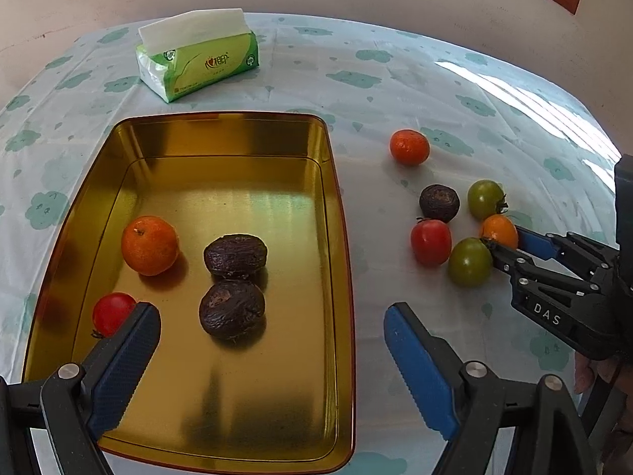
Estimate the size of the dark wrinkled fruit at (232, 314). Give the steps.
Actual size ~ 3.5 cm
Endpoints: (232, 280), (232, 340)
Size in pixels = 340 - 280 = 60 px
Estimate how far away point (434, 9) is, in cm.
60.4
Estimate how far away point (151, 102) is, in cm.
33.1
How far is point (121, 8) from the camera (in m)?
0.685
